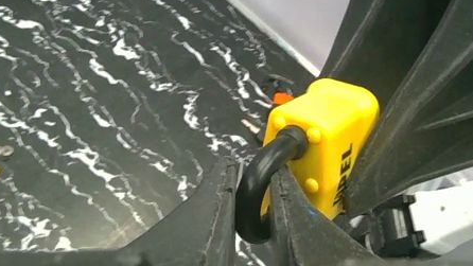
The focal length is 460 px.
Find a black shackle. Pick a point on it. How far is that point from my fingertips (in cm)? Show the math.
Where the fingertips would meet: at (252, 172), depth: about 14.9 cm
Black shackle: at (259, 177), depth: about 12.8 cm
Forward = object depth - fingertip depth = 12.8 - 14.9 = -2.1 cm
Right of the fingertips: about 0.2 cm
Down from the fingertips: about -0.1 cm
Total distance = sqrt(forward^2 + right^2 + down^2) = sqrt((-2.1)^2 + 0.2^2 + (-0.1)^2) = 2.1 cm
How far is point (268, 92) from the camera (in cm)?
75.5
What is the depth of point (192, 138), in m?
0.65
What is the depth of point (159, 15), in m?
0.76
